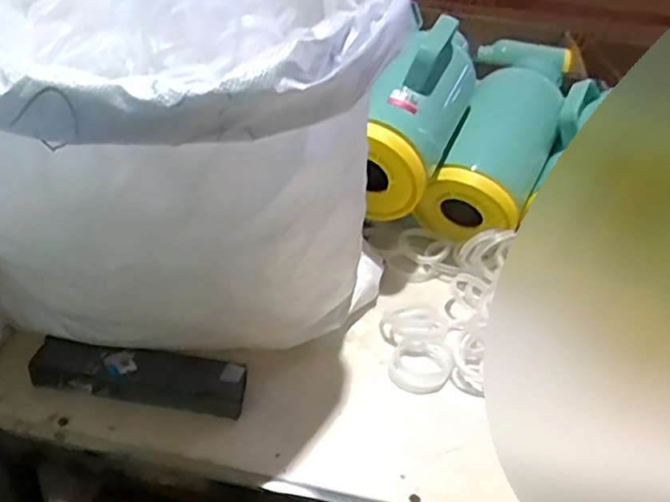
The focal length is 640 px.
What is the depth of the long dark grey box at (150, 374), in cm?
61.7
